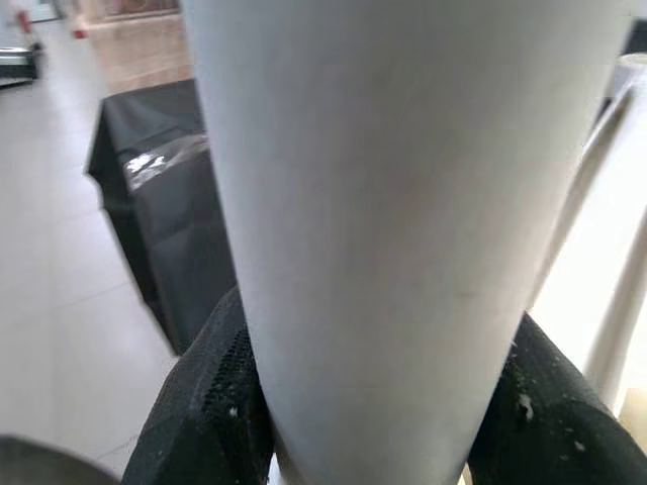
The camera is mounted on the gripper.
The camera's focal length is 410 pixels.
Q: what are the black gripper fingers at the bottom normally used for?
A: they're used for gripping and holding objects.
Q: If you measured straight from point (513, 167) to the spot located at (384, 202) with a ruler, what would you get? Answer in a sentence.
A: The distance from point (513, 167) to the spot located at (384, 202) is 0.015 meters.
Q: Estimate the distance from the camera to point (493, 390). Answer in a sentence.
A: The camera sees point (493, 390) at a depth of 0.063 meters.
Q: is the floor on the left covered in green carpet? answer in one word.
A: no
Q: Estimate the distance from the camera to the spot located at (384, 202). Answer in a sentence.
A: The image puts the spot located at (384, 202) at a depth of 0.050 meters.
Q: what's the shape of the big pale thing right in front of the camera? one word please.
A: cylinder
